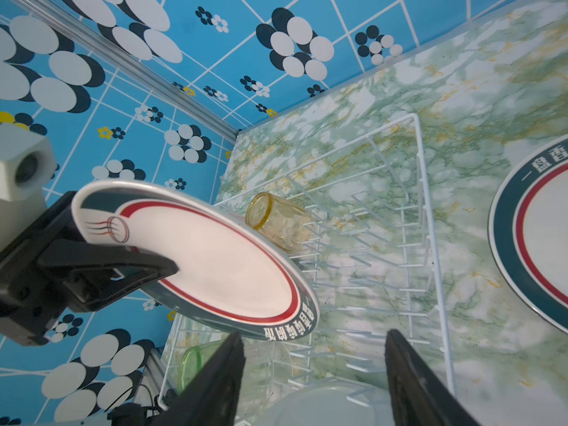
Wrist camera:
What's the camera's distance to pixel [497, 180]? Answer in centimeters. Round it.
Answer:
~25 centimeters
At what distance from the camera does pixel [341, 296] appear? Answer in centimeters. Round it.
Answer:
~36 centimeters
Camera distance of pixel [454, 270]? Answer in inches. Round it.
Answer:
~10 inches
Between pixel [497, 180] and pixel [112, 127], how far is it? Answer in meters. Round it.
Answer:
~0.90 meters
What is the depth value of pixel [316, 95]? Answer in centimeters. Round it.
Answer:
~63 centimeters
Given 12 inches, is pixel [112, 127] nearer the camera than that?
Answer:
no
